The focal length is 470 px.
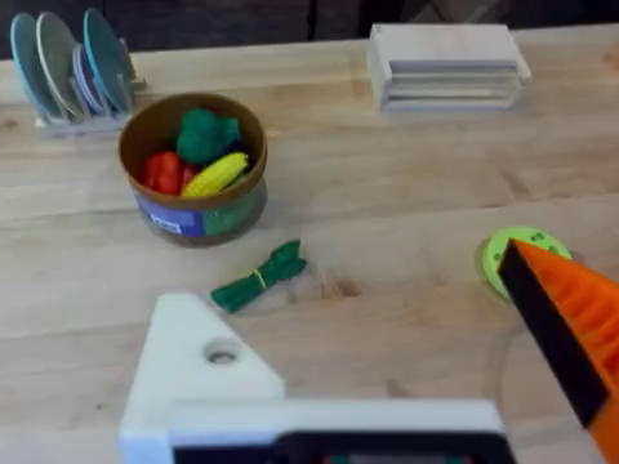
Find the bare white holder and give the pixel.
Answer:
(199, 374)

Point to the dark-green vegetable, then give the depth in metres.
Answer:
(261, 279), 0.452 metres

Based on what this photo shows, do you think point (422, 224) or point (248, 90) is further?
point (248, 90)

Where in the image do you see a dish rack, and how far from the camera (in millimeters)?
[70, 65], 523 millimeters

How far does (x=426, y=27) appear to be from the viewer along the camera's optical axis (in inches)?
25.08

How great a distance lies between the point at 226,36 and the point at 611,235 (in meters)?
1.893

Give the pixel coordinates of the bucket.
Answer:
(192,168)

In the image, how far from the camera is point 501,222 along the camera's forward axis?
53.7 cm

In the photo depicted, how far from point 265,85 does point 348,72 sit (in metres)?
0.120

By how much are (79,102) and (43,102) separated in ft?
0.129

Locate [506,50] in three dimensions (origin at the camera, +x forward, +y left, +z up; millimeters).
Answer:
(619, -252, 233)

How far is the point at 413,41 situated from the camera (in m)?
0.619

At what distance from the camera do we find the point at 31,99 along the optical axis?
501mm

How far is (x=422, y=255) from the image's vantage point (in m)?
0.506

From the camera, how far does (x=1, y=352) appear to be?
0.414 m

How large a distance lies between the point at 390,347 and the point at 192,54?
481 millimetres

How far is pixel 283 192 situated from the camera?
537 millimetres

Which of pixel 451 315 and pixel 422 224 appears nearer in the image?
pixel 451 315

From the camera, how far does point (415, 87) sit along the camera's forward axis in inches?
24.30

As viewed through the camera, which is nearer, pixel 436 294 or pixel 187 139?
pixel 187 139

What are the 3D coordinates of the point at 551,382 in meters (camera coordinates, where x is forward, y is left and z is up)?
(0.442, -0.221, -0.138)
